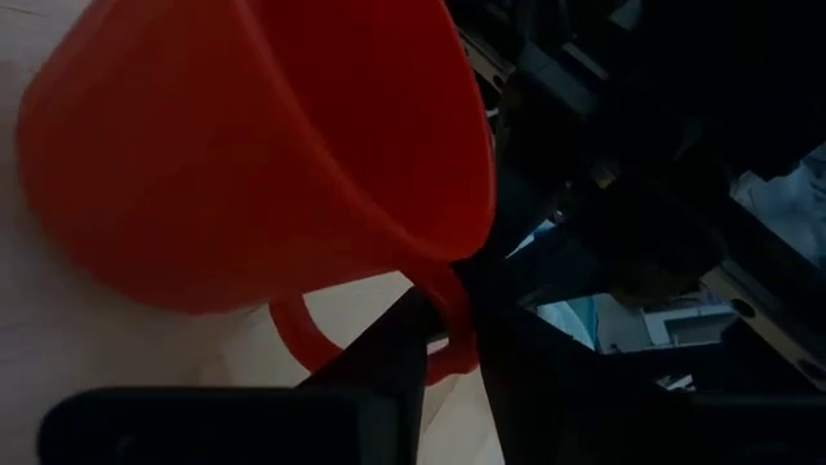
> Is the handle positioned nearer to the camera than the red cup, or farther away from it? Choose closer or farther.
(A) farther
(B) closer
A
> In the image, to move the handle to the red cup, is the direction down or up?
(A) down
(B) up
B
> Should the gripper move right or left so that it ends up closer to the handle?
(A) left
(B) right
A
